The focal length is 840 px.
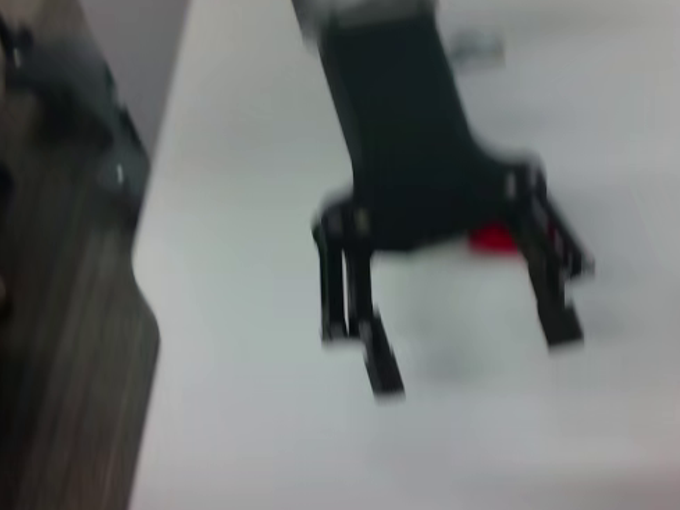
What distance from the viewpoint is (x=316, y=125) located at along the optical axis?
503 millimetres

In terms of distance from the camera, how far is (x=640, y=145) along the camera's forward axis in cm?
46.5

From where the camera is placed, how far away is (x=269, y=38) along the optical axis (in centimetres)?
55.8

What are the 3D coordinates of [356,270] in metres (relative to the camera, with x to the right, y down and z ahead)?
(0.006, 0.006, 0.310)

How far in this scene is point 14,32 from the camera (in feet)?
5.91

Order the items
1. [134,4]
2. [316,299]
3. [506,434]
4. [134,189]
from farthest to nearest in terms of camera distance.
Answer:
[134,189], [134,4], [316,299], [506,434]

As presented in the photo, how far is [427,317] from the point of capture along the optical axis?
41.2cm

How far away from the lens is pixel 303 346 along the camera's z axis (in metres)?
0.41

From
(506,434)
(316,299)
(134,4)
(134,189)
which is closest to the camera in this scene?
(506,434)

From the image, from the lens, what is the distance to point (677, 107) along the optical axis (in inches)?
18.85

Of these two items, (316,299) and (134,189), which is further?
(134,189)

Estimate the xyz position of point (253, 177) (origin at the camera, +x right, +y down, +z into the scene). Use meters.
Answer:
(-0.049, -0.045, 0.483)

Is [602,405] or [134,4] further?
[134,4]

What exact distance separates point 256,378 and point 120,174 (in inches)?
44.52

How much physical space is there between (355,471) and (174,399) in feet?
0.31

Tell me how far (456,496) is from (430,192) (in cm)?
13.9

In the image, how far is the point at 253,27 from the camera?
567mm

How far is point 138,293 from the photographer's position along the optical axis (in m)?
1.40

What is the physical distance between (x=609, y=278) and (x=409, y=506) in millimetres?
152

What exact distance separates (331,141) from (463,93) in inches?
3.39

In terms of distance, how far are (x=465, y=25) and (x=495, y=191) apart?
27.6cm

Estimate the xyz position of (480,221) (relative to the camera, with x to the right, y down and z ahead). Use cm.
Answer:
(5.1, -1.2, 30.1)

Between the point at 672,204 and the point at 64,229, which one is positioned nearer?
the point at 672,204
